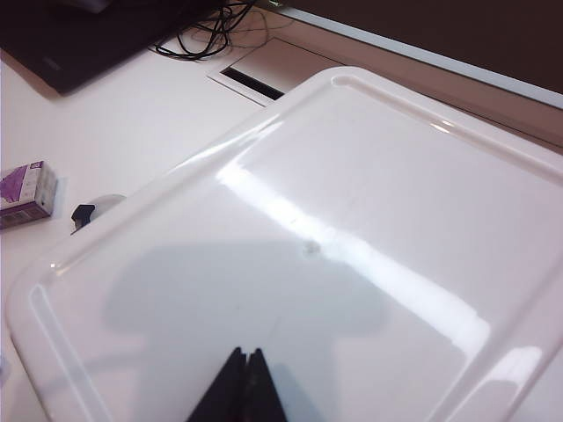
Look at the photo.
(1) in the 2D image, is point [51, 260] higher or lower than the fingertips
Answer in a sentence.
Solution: Point [51, 260] is higher in the 2D image.
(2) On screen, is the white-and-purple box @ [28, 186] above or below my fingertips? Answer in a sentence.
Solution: In the photo, the white-and-purple box @ [28, 186] is above the fingertips.
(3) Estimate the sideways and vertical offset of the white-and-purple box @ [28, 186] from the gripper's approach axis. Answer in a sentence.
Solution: Shift 9.0 inches left and 3.5 inches down.
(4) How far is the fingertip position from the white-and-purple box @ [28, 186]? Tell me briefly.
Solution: Around 13.9 inches, I'd say.
